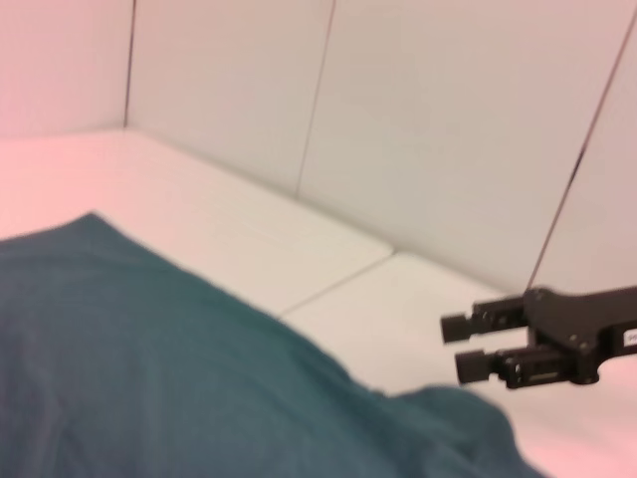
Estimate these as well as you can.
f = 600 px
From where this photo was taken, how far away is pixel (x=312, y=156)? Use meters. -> about 0.941 m
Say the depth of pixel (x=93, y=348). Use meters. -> about 0.529 m
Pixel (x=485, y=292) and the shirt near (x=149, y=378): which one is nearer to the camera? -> the shirt near (x=149, y=378)
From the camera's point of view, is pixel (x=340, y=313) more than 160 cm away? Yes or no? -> no
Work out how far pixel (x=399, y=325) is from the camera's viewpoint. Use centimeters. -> about 67.4 cm
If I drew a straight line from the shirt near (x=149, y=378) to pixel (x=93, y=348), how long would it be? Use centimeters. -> about 6.3 cm
